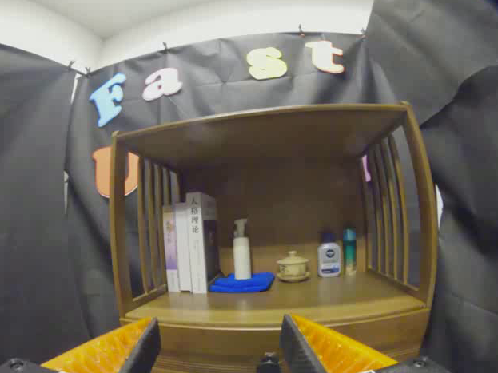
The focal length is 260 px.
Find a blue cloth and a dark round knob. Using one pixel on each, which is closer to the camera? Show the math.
Blue cloth: pixel (224, 284), depth ≈ 59.9 cm
Dark round knob: pixel (269, 368), depth ≈ 30.0 cm
Compare the depths: 30.0 < 59.9
Closer to the camera: dark round knob
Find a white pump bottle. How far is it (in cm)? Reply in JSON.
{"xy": [241, 243], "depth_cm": 69.7}
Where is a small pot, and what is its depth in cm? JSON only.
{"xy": [295, 272], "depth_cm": 62.3}
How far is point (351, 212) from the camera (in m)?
0.676
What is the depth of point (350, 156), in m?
0.658
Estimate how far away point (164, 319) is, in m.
0.411
